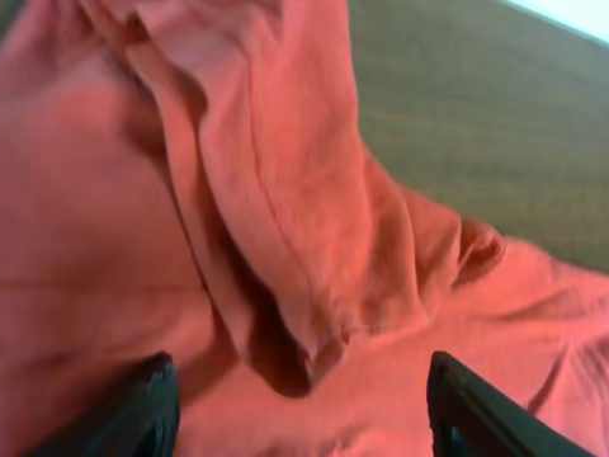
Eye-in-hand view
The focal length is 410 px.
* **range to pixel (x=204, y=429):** 112 mm
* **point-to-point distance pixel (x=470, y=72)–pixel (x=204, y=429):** 199 mm
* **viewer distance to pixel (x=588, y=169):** 245 mm
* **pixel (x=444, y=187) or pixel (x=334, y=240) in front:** pixel (x=334, y=240)
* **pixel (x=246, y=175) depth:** 125 mm
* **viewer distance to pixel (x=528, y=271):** 189 mm
